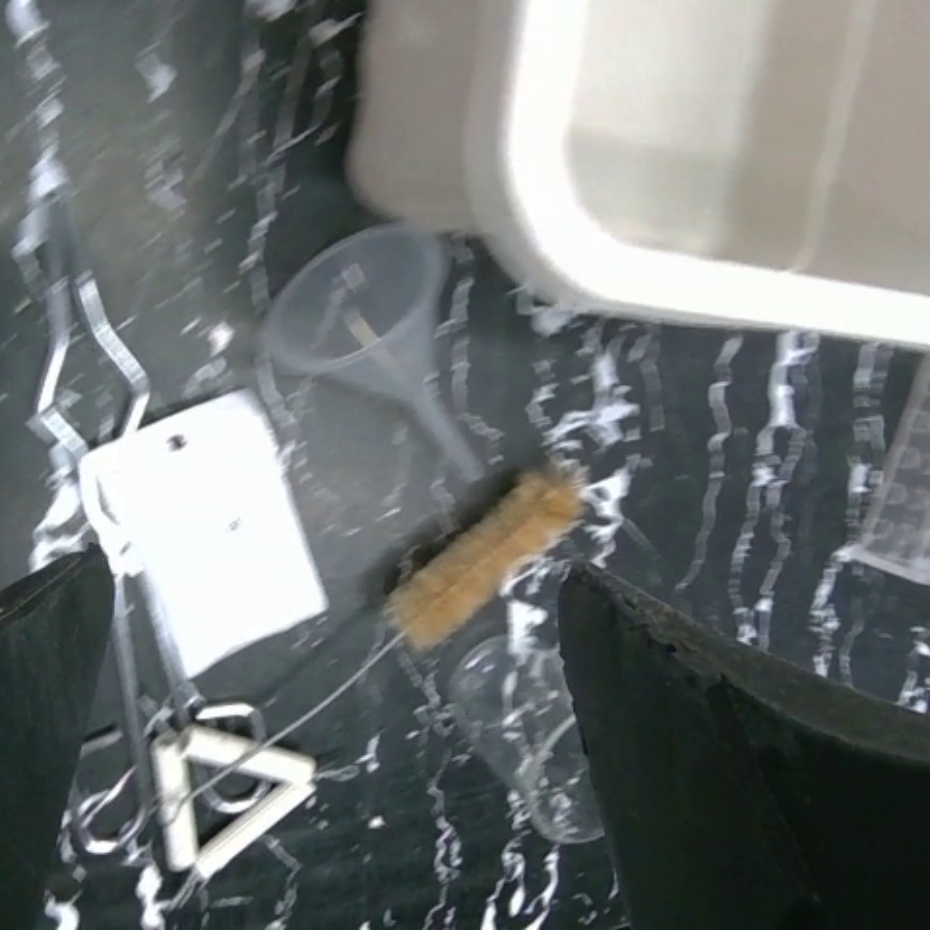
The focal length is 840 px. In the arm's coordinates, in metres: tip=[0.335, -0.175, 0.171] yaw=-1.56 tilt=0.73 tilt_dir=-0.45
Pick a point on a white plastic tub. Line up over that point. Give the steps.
White plastic tub: pixel (867, 169)
Where the gripper would land: (172, 433)
Offset right in the picture ≈ 0.238 m
Offset up in the picture ≈ 0.088 m
Picture right, in the arm's axes = (cos(yaw), sin(yaw)) = (cos(-1.56), sin(-1.56)) = (0.011, -1.000)
Picture up, in the arm's axes = (-sin(yaw), cos(yaw)) = (1.000, 0.011)
Move = offset right * picture right + offset up * picture up = 0.238 * (0.011, -1.000) + 0.088 * (1.000, 0.011) = (0.091, -0.237) m
New position = tip + move = (0.335, -0.175) + (0.091, -0.237) = (0.426, -0.412) m
Length of the move = sqrt(0.091^2 + (-0.237)^2) = 0.254 m
Lined up already (within 0.02 m)? 0.254 >= 0.02, so no
